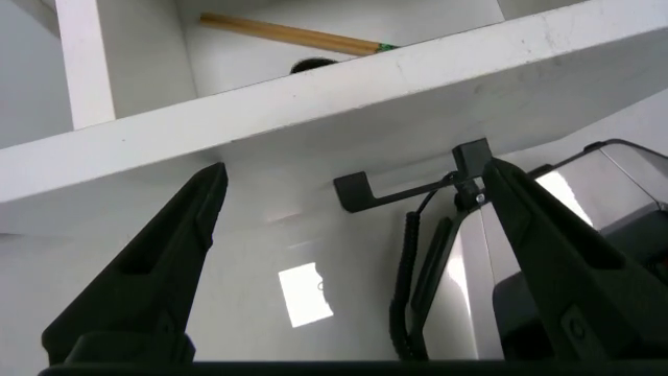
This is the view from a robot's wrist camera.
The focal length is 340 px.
<question>Which of the spot at (316, 249) and the spot at (472, 238) is at the front, depth-wise?
[A] the spot at (316, 249) [B] the spot at (472, 238)</question>
<answer>[B]</answer>
<question>depth of the spot at (614, 192)
[A] 89.1 centimetres [B] 42.6 centimetres</question>
<answer>[B]</answer>
<question>Range to the spot at (625, 234)?
[A] 42.5 centimetres [B] 22.8 centimetres</question>
<answer>[A]</answer>
<question>How far from the camera would you say the spot at (653, 188) is?
[A] 43.2 centimetres [B] 90.2 centimetres</question>
<answer>[A]</answer>
<question>What's the range from the camera to the spot at (500, 336)?
[A] 39.1 centimetres [B] 23.3 centimetres</question>
<answer>[A]</answer>
<question>Report the depth value at the spot at (455, 339).
[A] 76.2 centimetres [B] 18.9 centimetres [C] 9.4 centimetres [D] 37.9 centimetres</question>
<answer>[D]</answer>
<question>Estimate the distance that separates the spot at (500, 336) and the spot at (455, 339).
[A] 12.6 centimetres [B] 5.8 centimetres</question>
<answer>[B]</answer>
